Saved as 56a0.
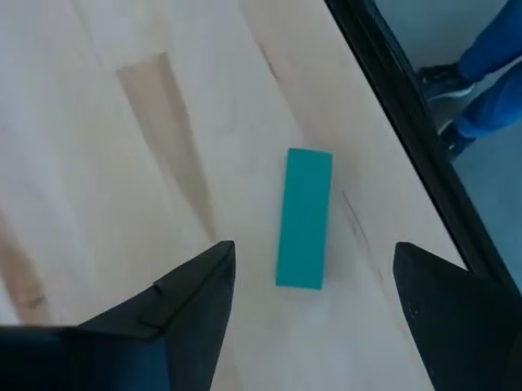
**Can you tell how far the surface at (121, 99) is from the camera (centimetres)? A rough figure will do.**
21 centimetres

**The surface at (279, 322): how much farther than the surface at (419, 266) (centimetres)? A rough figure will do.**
10 centimetres

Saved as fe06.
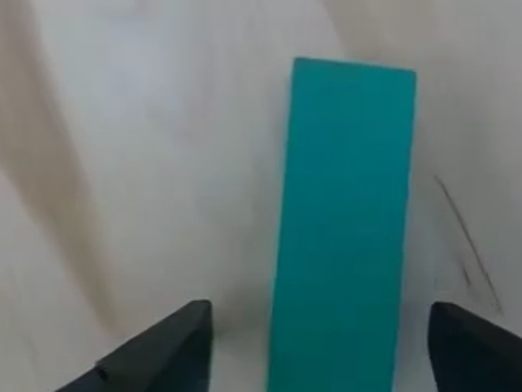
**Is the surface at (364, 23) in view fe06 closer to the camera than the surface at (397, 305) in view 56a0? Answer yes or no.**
Yes

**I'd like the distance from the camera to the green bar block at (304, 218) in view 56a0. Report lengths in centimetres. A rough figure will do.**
19 centimetres

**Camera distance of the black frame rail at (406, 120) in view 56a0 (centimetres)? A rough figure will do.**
21 centimetres

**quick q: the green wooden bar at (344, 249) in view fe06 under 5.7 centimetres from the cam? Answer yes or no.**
No

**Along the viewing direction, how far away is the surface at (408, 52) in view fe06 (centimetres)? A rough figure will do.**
12 centimetres

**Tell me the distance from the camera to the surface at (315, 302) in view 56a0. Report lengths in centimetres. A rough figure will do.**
19 centimetres

